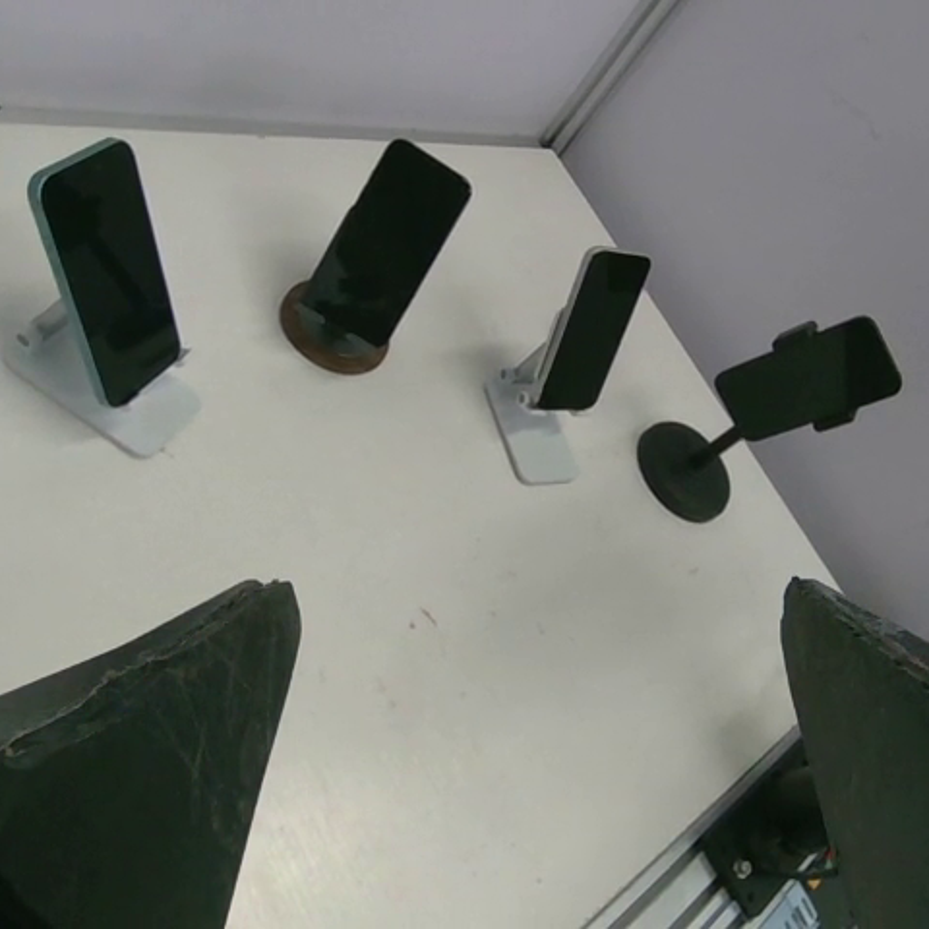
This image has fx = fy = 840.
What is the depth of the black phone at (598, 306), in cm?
70.6
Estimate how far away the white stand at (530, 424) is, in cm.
76.9
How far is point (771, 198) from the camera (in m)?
0.911
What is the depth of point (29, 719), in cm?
7.8
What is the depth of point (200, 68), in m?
0.701
